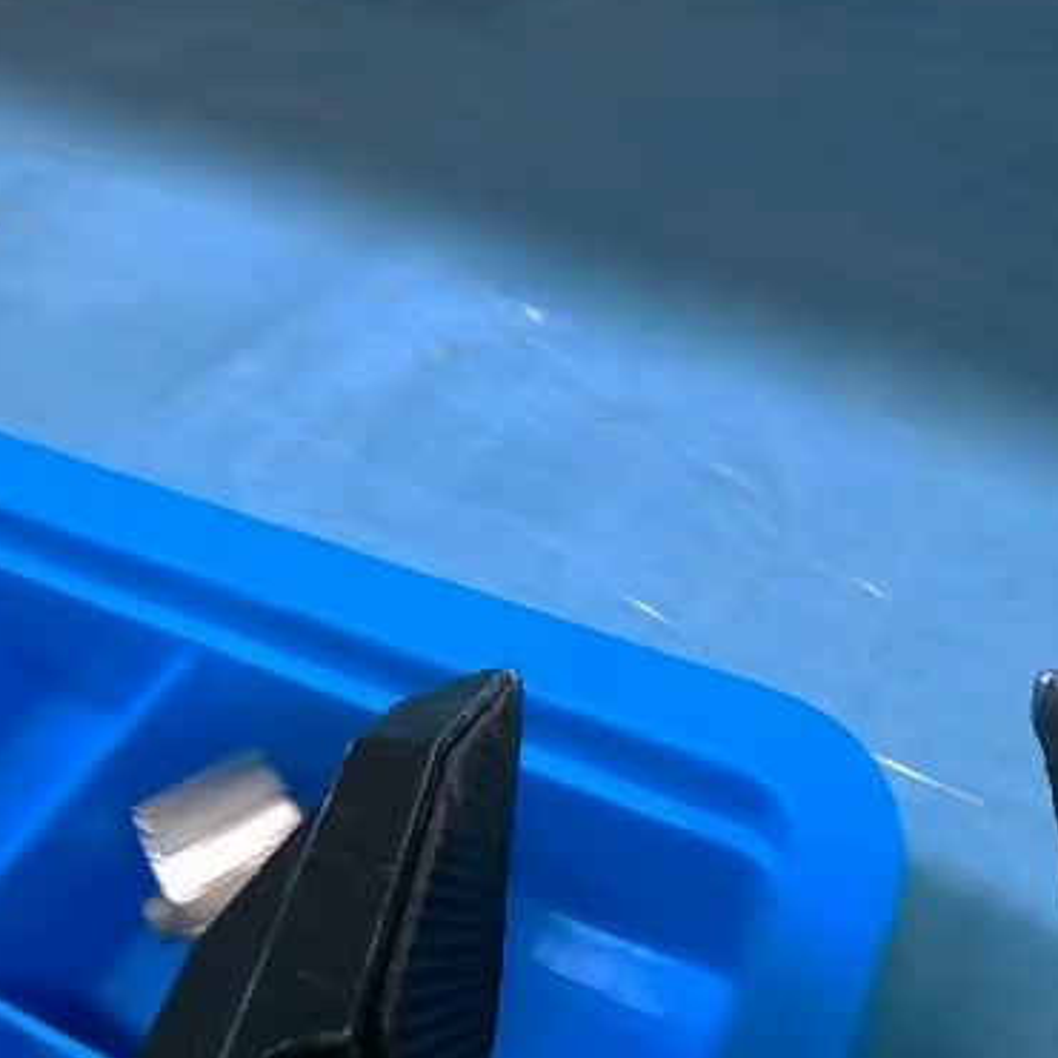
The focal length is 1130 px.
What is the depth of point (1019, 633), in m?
0.210
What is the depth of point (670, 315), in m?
0.281
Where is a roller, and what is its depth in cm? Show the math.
Pixel: (213, 830)
Edge pixels: (154, 883), (269, 768)
Size in pixels = sqrt((269 - 154)**2 + (883 - 768)**2) = 163 px
Actual size ~ 2.1 cm
Depth = focal length * actual size / size in pixels = 1130 * 2.1 / 163 = 14.6 cm
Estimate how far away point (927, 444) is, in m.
0.246
